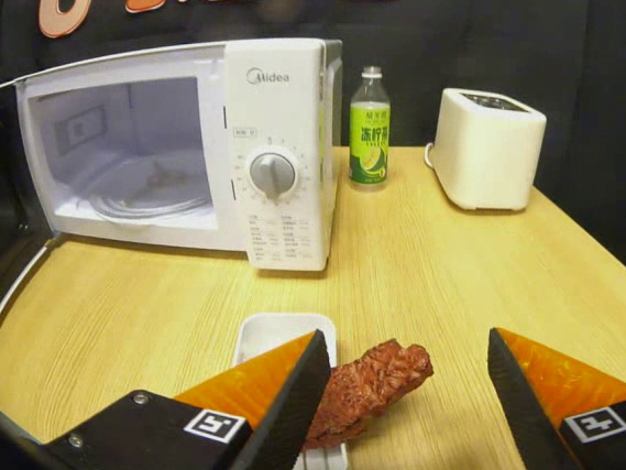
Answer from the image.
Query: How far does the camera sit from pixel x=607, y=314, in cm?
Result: About 25 cm.
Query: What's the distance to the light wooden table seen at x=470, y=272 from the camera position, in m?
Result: It's about 0.34 m away.
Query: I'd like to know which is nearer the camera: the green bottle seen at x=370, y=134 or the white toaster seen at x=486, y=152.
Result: The nearer one is the white toaster.
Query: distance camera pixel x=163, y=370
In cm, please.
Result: I'd estimate 25 cm.
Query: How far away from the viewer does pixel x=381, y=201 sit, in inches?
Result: Maybe 20 in.
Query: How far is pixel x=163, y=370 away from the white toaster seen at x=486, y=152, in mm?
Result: Roughly 449 mm.
